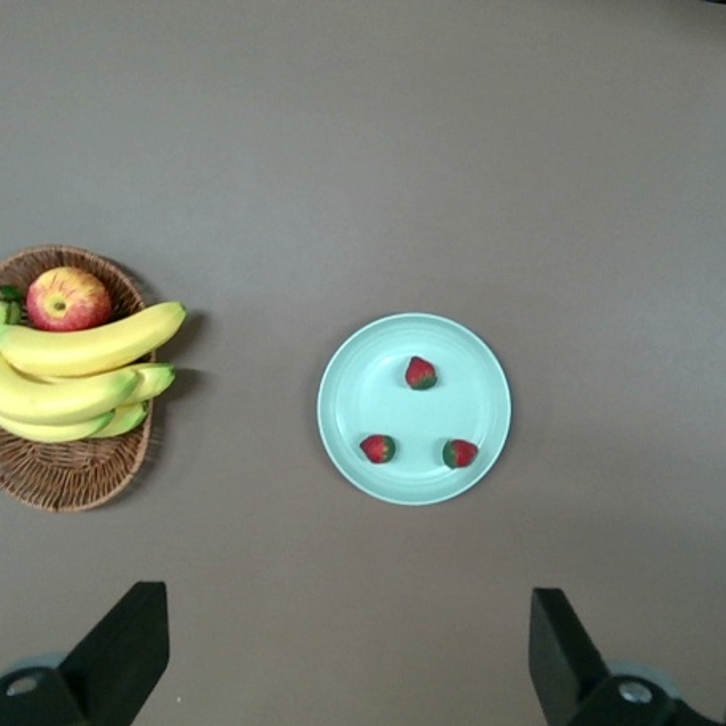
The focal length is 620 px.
I'd like to know the width of the plate seen at (352, 454).
[A] 41 cm [B] 20 cm [C] 83 cm
B
